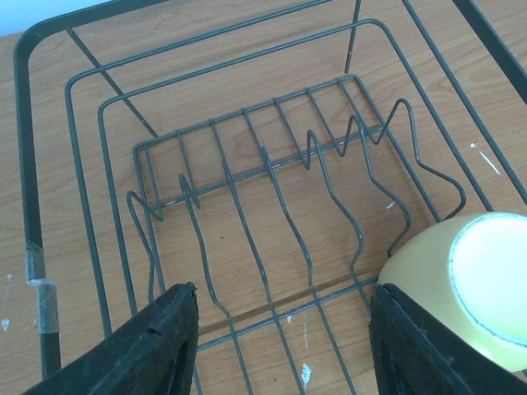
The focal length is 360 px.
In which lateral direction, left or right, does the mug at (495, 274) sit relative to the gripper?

Right!

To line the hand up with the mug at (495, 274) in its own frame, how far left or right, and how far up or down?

Move the gripper 8.8 cm right and 2.8 cm down.

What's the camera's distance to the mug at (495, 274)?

It's about 14.9 cm away.

